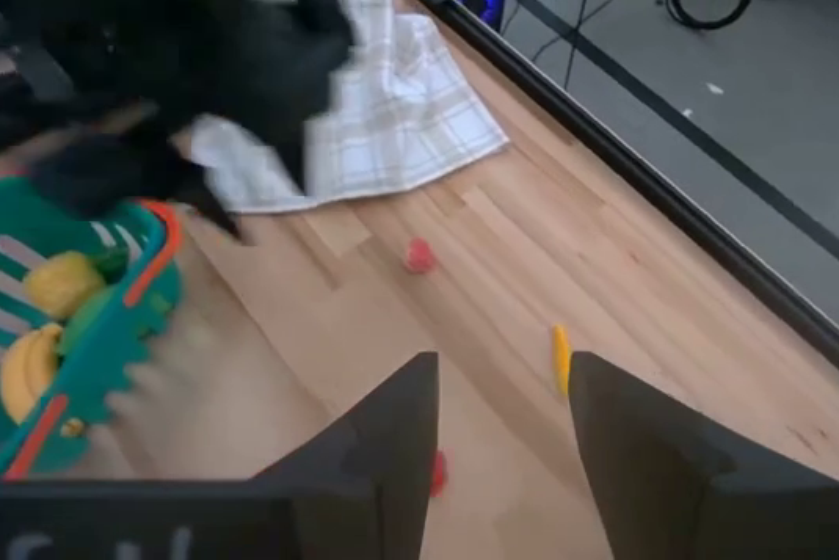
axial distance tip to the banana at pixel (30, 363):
10in
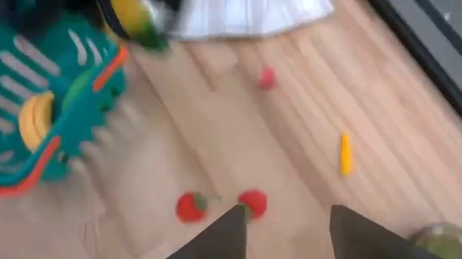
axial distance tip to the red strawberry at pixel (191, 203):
10in
